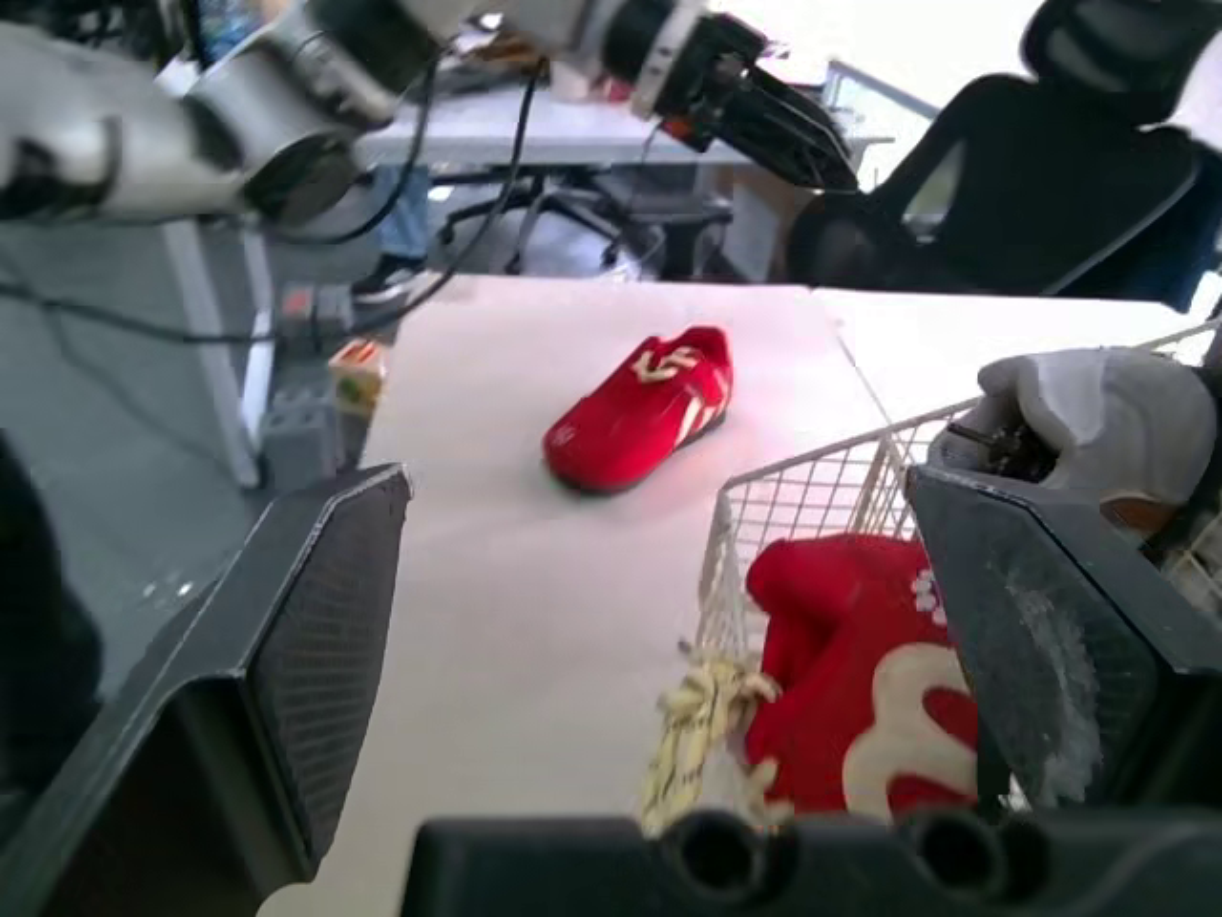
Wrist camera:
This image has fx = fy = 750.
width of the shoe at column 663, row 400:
6.6 centimeters
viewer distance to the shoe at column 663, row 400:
48.1 centimeters
